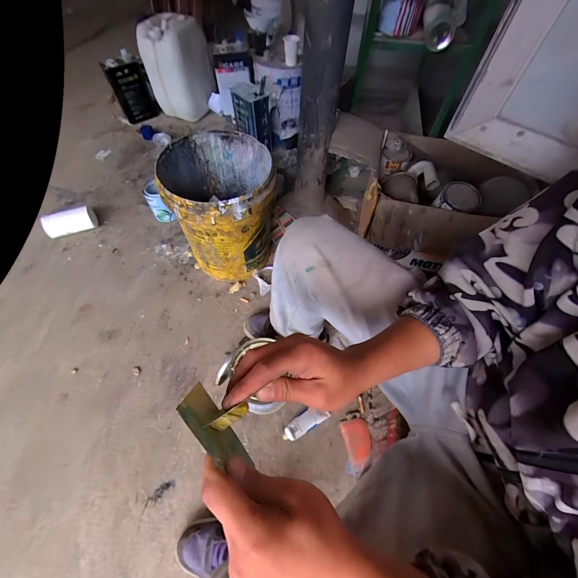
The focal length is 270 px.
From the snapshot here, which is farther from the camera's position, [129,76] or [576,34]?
[129,76]

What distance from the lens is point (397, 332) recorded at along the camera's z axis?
12.34 inches

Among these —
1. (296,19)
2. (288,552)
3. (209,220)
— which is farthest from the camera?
(296,19)

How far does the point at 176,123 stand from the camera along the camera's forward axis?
4.673ft

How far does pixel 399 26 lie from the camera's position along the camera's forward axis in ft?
2.88

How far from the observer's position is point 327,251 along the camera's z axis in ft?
1.33

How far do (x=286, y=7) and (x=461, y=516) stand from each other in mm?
1569

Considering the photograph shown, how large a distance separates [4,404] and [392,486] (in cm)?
98.7

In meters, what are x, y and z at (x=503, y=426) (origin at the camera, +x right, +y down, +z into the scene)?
(0.243, 0.156, 0.308)

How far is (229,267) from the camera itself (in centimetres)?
86.0

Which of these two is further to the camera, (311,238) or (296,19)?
(296,19)

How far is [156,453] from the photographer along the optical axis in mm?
683

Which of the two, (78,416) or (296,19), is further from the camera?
(296,19)

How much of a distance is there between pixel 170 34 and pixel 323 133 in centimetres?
96.0

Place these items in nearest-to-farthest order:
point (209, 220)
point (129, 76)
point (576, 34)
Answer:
point (576, 34) → point (209, 220) → point (129, 76)

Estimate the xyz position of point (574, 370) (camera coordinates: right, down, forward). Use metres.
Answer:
(0.230, 0.066, 0.219)

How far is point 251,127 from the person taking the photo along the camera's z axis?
1189 mm

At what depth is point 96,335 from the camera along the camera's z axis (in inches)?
32.99

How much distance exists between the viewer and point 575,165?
0.37 m

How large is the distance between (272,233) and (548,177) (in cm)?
75.2

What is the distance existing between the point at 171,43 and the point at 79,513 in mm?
1670

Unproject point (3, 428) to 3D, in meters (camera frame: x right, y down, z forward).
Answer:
(-0.749, 0.366, 0.713)

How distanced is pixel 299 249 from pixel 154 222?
0.90 meters
